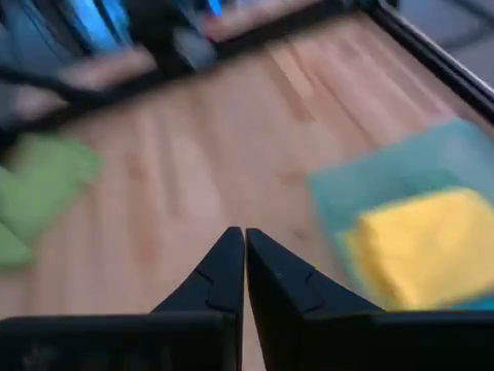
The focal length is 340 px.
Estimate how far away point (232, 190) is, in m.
0.47
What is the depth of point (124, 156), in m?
0.56
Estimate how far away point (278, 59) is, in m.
0.60
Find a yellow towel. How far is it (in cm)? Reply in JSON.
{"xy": [442, 251], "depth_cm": 32.0}
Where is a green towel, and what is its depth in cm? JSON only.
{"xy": [26, 195], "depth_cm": 54.0}
